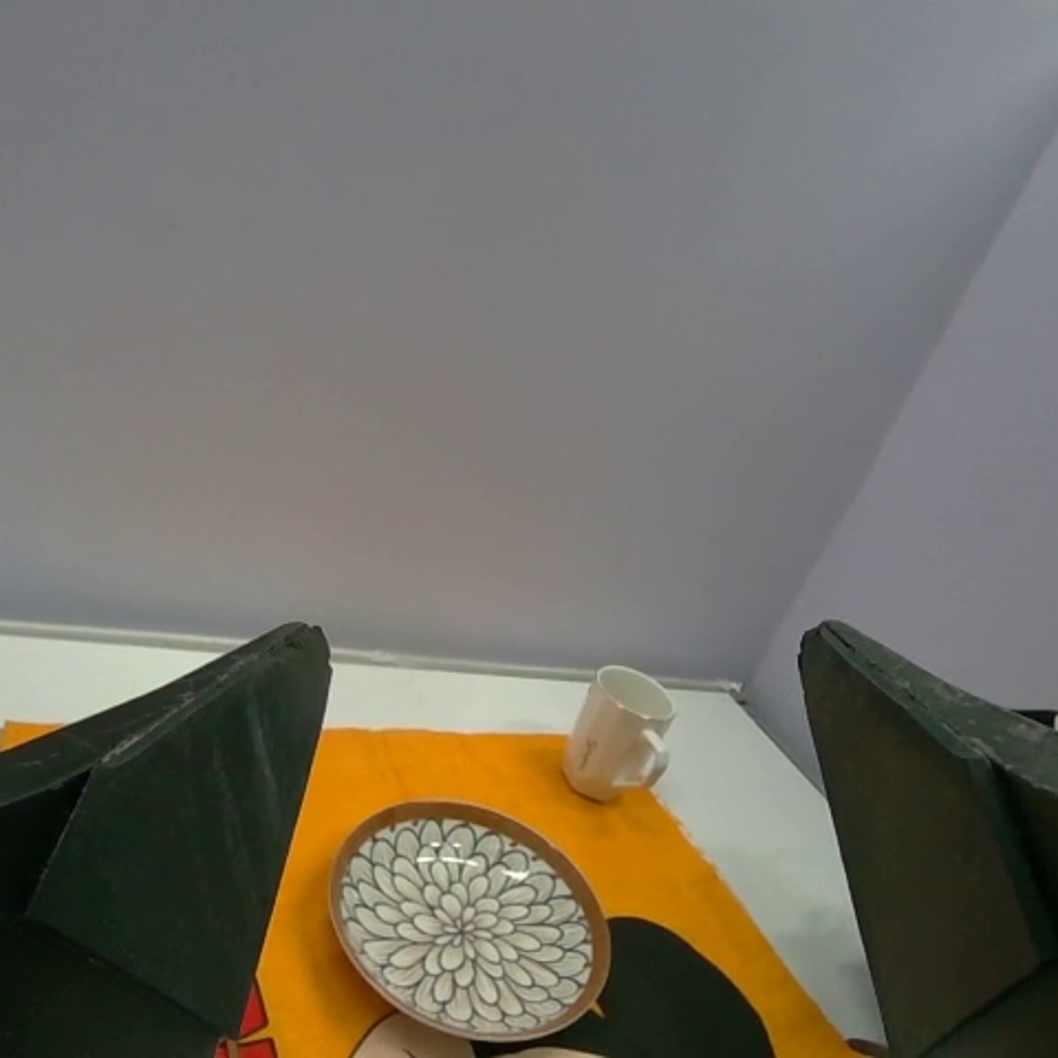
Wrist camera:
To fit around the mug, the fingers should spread 0.093 metres.
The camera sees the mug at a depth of 0.789 metres.
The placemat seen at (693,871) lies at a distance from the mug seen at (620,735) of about 0.143 metres.
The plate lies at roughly 0.623 metres from the camera.
